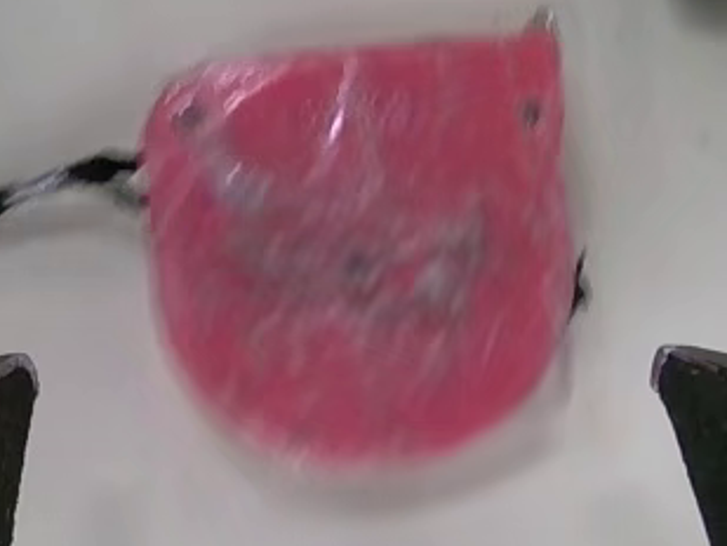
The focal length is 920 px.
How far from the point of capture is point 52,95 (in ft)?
0.452

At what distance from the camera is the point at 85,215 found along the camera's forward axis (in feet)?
0.452

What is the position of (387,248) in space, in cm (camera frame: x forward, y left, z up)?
(12.0, -0.3, 0.3)

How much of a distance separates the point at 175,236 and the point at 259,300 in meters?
0.015

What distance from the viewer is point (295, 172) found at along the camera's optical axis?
121 mm

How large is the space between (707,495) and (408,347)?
42 millimetres

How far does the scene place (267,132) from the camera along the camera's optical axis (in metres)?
0.123

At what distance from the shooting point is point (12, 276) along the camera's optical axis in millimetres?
136

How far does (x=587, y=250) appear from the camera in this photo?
0.481 feet

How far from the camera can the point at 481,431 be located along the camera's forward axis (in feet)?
0.423

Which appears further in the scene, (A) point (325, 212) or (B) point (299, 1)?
(B) point (299, 1)

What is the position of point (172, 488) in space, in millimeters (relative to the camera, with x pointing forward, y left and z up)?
(137, 29, -33)

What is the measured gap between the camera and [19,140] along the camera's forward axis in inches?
5.39

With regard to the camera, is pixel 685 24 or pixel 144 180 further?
pixel 685 24

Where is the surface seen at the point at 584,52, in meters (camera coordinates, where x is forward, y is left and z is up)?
(0.148, -0.034, 0.034)

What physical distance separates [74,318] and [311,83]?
0.051 metres

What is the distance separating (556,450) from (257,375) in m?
0.050

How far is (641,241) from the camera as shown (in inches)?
5.80

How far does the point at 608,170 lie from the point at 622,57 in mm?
18

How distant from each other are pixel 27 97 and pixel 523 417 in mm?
90
